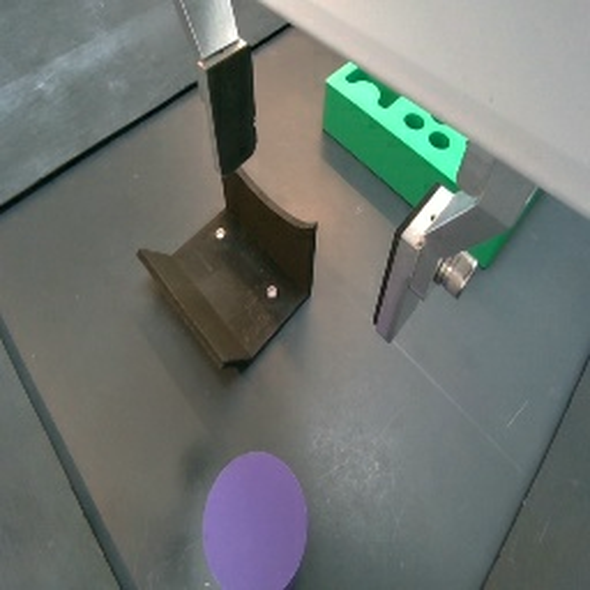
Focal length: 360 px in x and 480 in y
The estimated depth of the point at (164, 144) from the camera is forty-four centimetres.
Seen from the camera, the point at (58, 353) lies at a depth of thirty-two centimetres.
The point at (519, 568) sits twenty-three centimetres from the camera.
